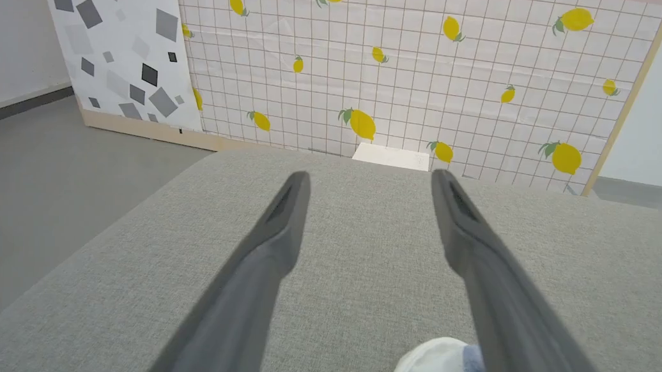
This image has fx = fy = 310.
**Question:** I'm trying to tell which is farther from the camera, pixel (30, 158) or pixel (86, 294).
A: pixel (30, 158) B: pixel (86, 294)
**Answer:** A

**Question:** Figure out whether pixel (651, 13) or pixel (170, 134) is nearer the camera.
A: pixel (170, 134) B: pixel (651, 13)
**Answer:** B

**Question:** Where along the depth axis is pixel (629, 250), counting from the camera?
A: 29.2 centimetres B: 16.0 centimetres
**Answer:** A

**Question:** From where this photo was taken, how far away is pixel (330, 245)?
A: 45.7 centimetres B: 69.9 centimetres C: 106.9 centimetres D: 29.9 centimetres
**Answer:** D

